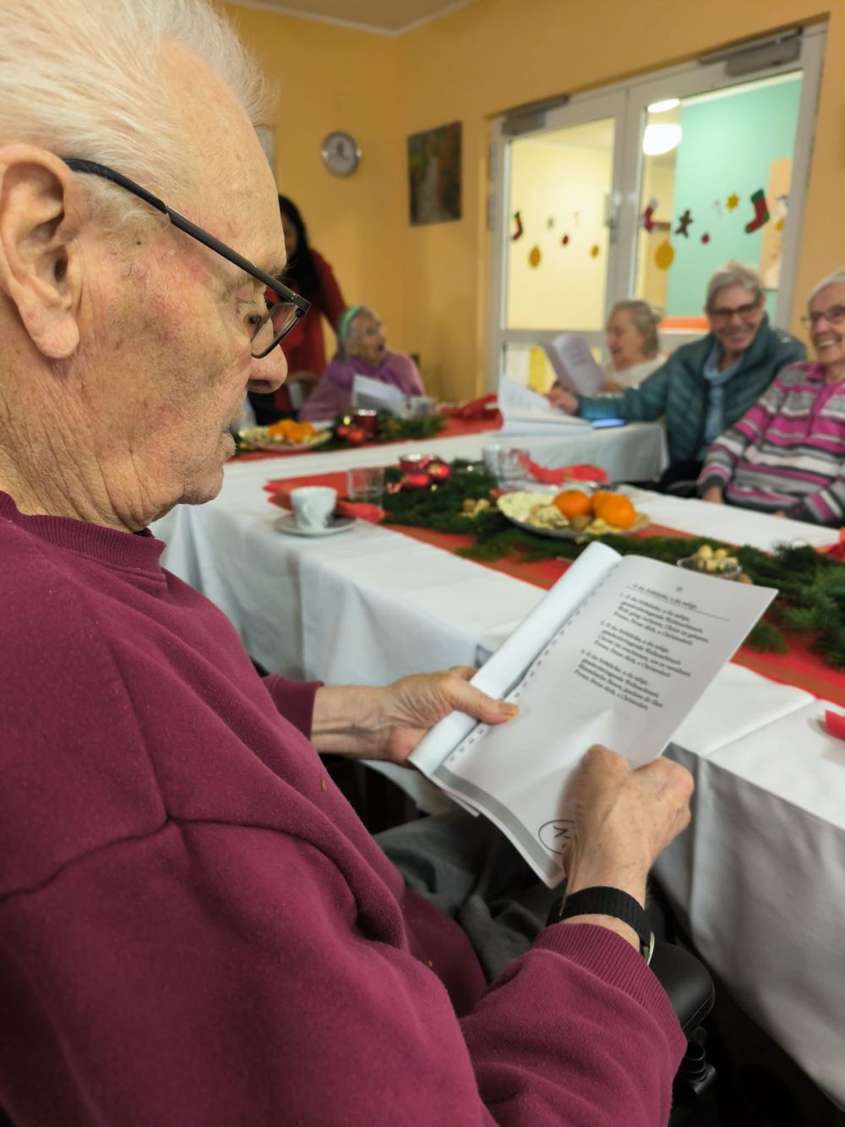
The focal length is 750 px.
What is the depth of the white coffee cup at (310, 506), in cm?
148.8
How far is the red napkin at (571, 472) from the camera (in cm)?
178.9
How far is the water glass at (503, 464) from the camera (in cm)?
178.4
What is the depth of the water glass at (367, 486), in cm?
166.4
